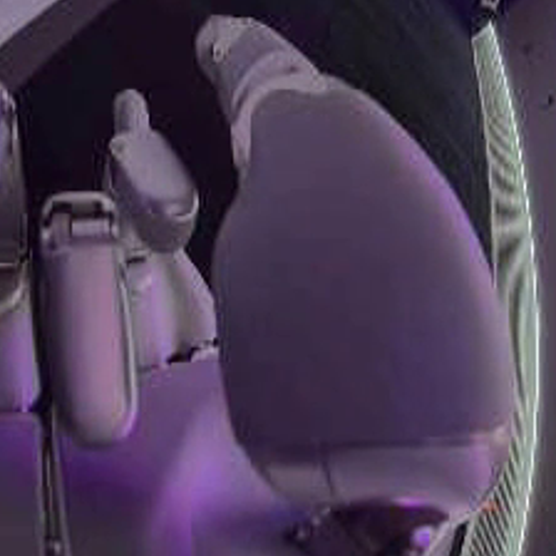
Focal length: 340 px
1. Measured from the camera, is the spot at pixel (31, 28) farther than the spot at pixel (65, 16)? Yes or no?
no
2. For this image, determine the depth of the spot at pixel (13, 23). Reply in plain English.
Its depth is about 146 mm.
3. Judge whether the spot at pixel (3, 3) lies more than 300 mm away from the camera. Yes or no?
no
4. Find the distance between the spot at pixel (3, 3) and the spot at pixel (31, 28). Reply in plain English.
I get 56 mm.
